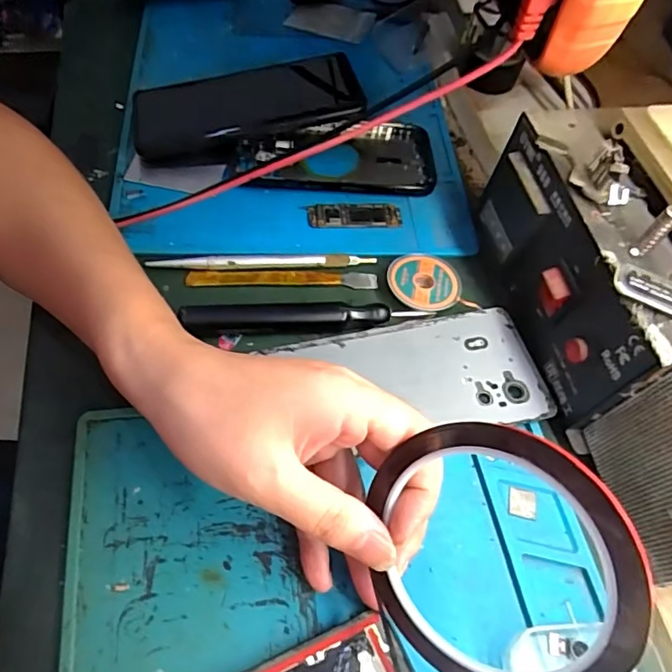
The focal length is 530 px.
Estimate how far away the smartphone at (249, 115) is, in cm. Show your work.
Edge pixels: (132, 138), (363, 92)
True size across the line of sight ≈ 17.6 cm
Apparent size = √((363 - 132)² + (138 - 92)²) = 236 px
Distance from the camera = focal length · true size / apparent size = 530 · 17.6 / 236 = 39.5 cm
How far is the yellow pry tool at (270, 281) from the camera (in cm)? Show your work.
Edge pixels: (184, 278), (377, 280)
True size across the line of sight ≈ 12.3 cm
Apparent size = √((377 - 184)² + (280 - 278)²) = 193 px
Distance from the camera = focal length · true size / apparent size = 530 · 12.3 / 193 = 33.8 cm
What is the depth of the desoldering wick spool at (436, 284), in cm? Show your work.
Edge pixels: (387, 267), (476, 307)
True size across the line of sight ≈ 6.1 cm
Apparent size = √((476 - 387)² + (307 - 267)²) = 98 px
Distance from the camera = focal length · true size / apparent size = 530 · 6.1 / 98 = 33.0 cm
